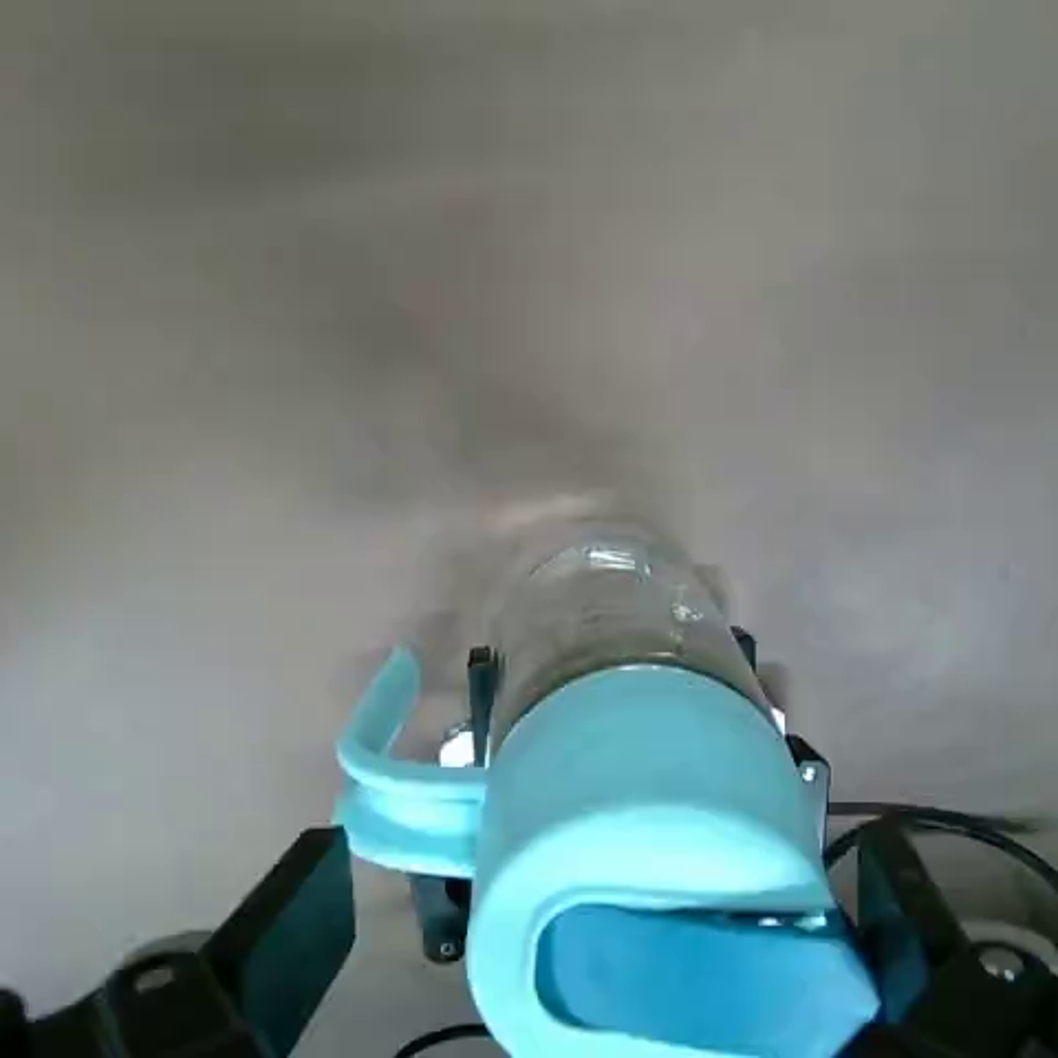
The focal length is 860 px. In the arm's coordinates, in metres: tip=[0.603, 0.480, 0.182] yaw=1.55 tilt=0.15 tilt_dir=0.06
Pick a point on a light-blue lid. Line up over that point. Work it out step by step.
Light-blue lid: pixel (642, 862)
Where the gripper would land: (608, 831)
Gap right in the image ~ 0.007 m
Gap up in the image ~ 0.010 m (measured parallel to the ground, though from here the point appears below the landing spot)
Image right, in the arm's axes = (cos(yaw), sin(yaw)) = (cos(1.55), sin(1.55)) = (0.021, 1.000)
Image up, in the arm's axes = (-sin(yaw), cos(yaw)) = (-1.000, 0.021)
Move = gap right * image right + gap up * image up = 0.007 * (0.021, 1.000) + 0.010 * (-1.000, 0.021) = (-0.010, 0.007) m
Target = tip + move = (0.603, 0.480) + (-0.010, 0.007) = (0.593, 0.487) m
Length of the move = sqrt((-0.010)**2 + 0.007**2) = 0.012 m
Already lined up (within 0.02 m)? 0.012 < 0.02, so yes
